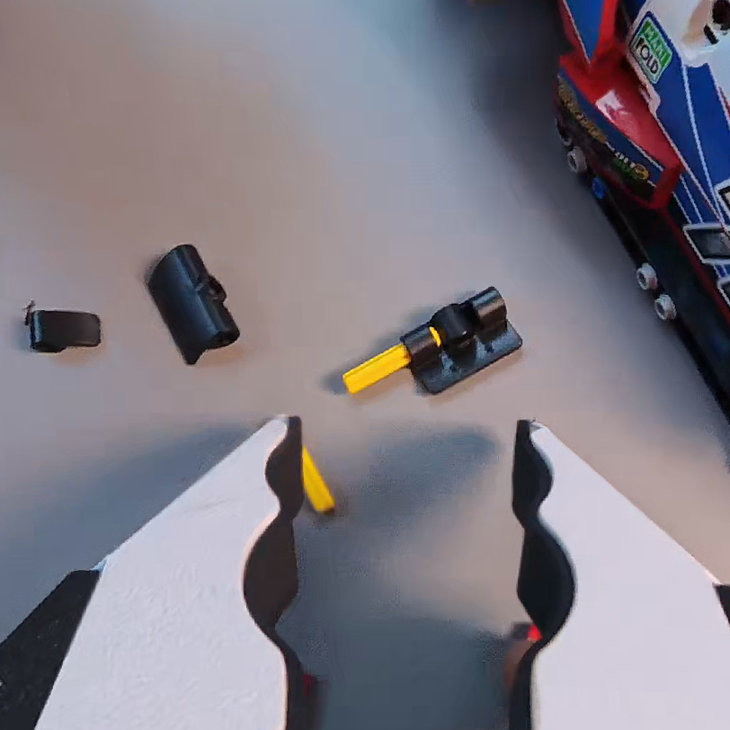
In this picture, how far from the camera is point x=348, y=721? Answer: 14.5 centimetres
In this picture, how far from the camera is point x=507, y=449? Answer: 16.0 centimetres
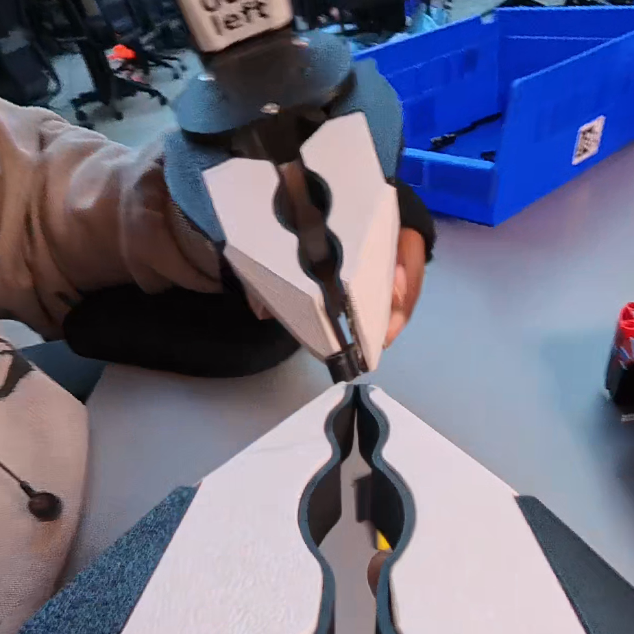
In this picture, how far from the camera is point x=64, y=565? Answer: 23.9 centimetres
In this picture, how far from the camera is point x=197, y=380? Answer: 34.5 centimetres
